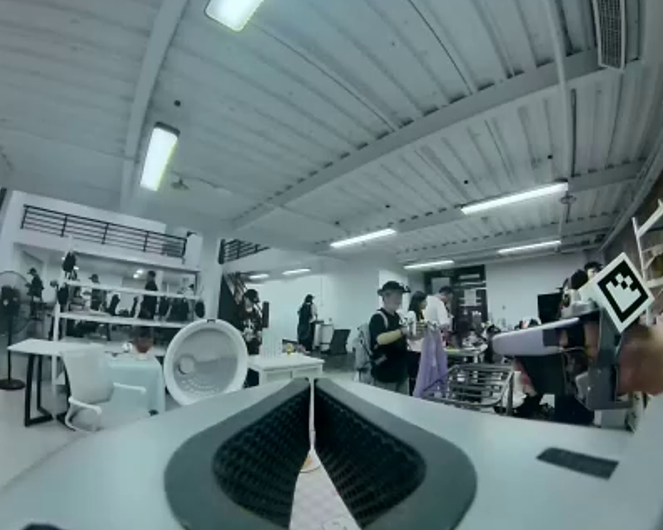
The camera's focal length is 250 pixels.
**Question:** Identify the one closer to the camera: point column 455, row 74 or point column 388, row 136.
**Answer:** point column 455, row 74

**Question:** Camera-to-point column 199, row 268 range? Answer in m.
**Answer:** 3.75 m

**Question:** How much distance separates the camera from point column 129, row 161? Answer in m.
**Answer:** 2.02 m

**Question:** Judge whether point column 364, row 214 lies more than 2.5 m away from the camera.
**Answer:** yes

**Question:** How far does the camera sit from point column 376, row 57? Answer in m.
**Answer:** 1.41 m

